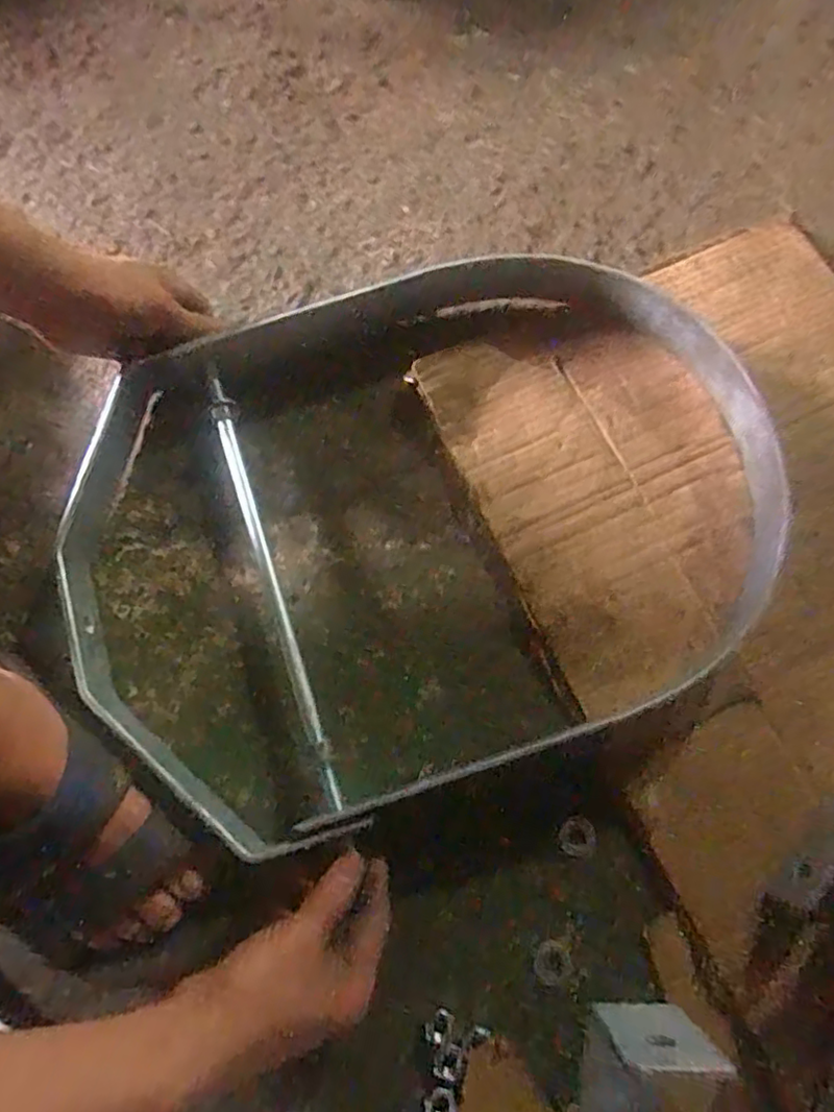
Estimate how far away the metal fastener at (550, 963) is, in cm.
41.5
